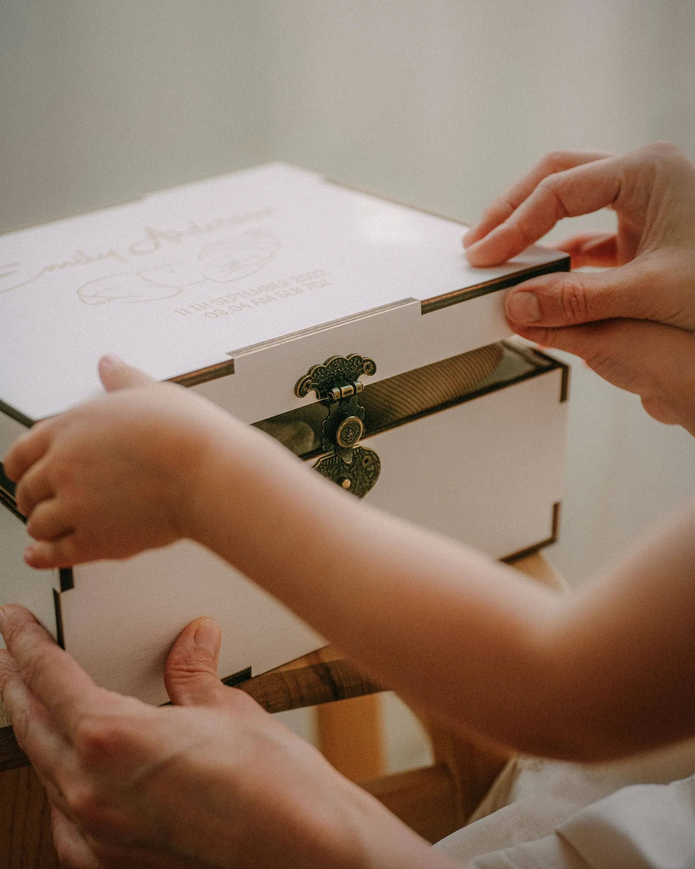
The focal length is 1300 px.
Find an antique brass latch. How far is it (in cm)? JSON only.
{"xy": [343, 422], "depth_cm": 46.8}
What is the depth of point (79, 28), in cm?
67.5
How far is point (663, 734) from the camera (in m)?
0.366
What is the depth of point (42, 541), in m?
0.393
